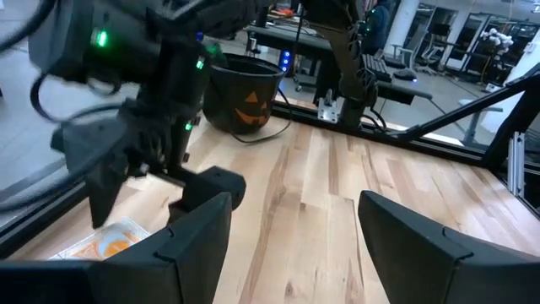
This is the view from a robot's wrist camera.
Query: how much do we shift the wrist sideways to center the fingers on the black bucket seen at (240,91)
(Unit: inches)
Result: left by 2.8
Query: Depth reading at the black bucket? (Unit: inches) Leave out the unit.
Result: 20.2
